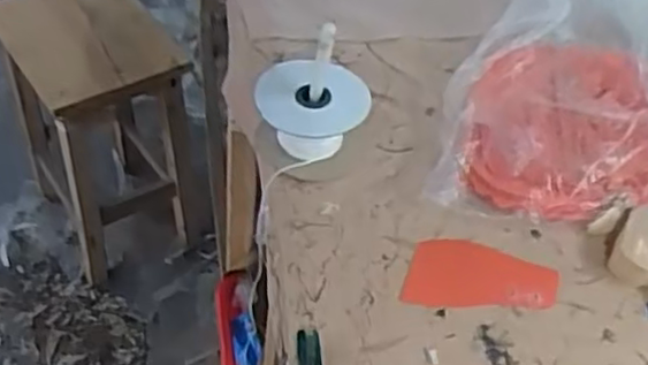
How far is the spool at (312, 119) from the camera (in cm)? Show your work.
Opposite edges: (254, 103), (371, 103)
Real size ~ 9.7 cm
Size in the image = 371 - 254 = 117 px
Focal length ~ 760 px
Distance from the camera = focal length * real size / size in the image = 760 * 9.7 / 117 = 63.0 cm
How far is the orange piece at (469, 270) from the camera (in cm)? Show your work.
Opposite edges: (406, 275), (558, 275)
Real size ~ 11.6 cm
Size in the image = 558 - 406 = 152 px
Distance from the camera = focal length * real size / size in the image = 760 * 11.6 / 152 = 58.0 cm
